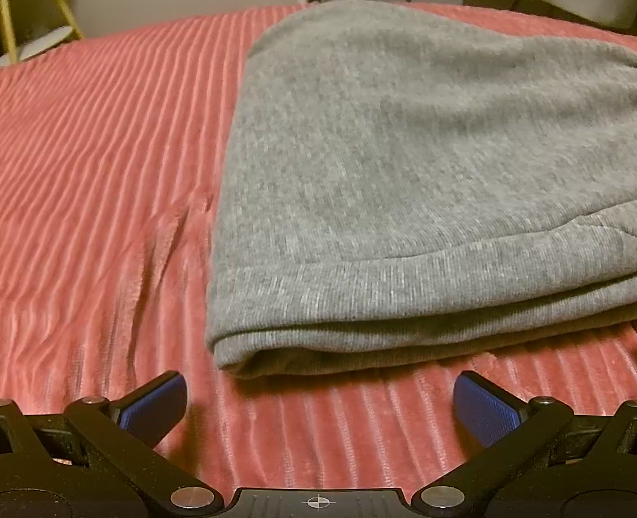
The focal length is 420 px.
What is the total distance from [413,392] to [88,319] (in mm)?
144

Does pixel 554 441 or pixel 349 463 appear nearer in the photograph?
pixel 554 441

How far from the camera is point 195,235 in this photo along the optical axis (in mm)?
205

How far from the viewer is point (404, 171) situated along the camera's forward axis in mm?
190

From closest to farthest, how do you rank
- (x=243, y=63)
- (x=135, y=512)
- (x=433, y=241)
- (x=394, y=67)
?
1. (x=135, y=512)
2. (x=433, y=241)
3. (x=394, y=67)
4. (x=243, y=63)

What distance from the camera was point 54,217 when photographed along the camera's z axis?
0.22 meters

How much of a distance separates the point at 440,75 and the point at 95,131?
256 mm

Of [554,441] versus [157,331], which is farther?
[157,331]

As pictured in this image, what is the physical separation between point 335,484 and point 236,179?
0.455ft

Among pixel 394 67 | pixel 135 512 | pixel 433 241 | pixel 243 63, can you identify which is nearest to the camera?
pixel 135 512

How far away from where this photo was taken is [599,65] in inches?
8.58

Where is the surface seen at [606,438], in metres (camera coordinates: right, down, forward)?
(0.059, 0.036, 0.066)

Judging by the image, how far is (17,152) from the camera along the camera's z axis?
288 mm

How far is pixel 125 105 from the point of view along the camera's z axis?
31.8 centimetres

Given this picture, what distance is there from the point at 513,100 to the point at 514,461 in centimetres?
20.7

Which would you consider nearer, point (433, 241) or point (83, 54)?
point (433, 241)

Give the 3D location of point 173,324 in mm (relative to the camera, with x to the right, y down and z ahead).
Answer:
(-62, 27, 172)

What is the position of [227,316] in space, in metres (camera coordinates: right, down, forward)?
(-0.032, 0.020, 0.146)

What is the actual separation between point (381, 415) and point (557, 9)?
1.53m

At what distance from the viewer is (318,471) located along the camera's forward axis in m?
0.13

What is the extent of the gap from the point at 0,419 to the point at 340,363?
113 mm

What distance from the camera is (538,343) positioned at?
0.16 meters

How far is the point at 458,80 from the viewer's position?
223 millimetres
